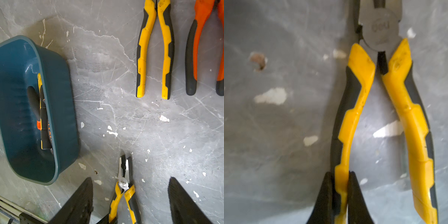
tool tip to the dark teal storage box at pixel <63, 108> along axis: 14.6 cm
